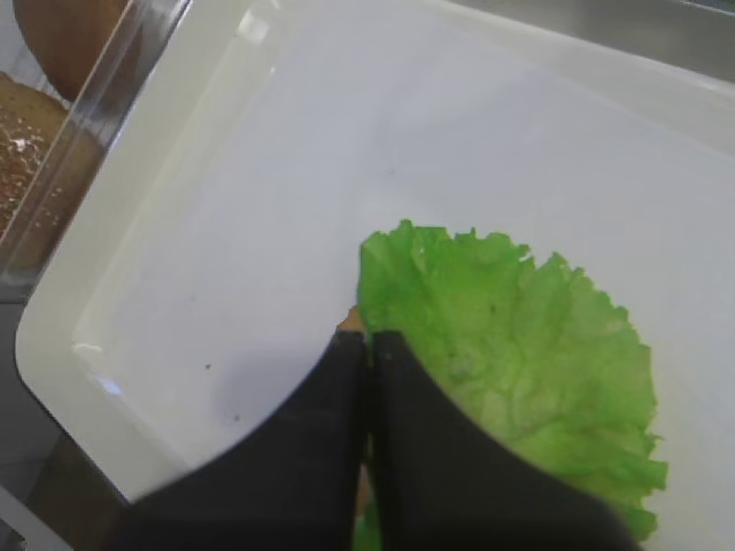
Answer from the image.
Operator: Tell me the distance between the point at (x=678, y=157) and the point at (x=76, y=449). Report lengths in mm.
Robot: Approximately 261 mm.
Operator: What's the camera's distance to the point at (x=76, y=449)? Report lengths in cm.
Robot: Approximately 24.3 cm.
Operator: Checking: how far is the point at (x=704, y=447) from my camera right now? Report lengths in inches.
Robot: Approximately 6.5 in.
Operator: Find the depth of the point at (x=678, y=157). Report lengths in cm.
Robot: Approximately 18.5 cm.
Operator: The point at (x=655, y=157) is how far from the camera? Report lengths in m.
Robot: Approximately 0.188 m.
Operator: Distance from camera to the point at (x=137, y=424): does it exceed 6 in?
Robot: Yes.
